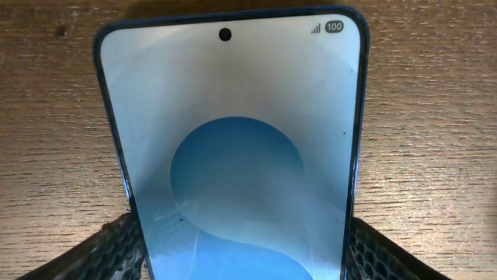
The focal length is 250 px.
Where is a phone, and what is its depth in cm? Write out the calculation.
Position in the image: (231, 86)
Opposite edges: (115, 143), (358, 143)
Apparent span = 358 - 115 = 243 px
Real span ~ 7.4 cm
Distance from the camera = focal length * real span / apparent span = 250 * 7.4 / 243 = 7.6 cm
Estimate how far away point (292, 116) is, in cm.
7.3
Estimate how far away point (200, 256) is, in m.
0.089
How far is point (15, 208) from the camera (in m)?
0.098
